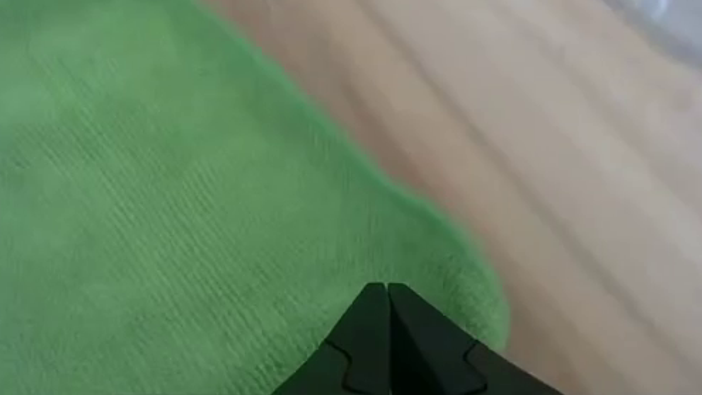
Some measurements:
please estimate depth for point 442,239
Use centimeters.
13.0 centimeters

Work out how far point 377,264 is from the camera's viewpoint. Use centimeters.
12.8 centimeters

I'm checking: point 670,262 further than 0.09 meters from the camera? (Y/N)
Y

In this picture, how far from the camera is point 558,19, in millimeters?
168 millimeters

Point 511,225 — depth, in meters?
0.133 meters

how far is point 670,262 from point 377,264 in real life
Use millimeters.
82 millimeters

